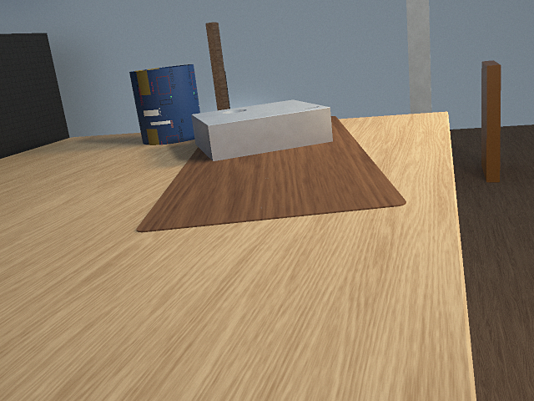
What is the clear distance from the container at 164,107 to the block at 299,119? 5.4 centimetres
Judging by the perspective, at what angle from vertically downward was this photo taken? 74°
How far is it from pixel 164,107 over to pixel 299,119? 27.0 centimetres
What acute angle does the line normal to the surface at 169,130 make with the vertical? 89°
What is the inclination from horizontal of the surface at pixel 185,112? 89°
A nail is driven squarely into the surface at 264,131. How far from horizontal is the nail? 0°
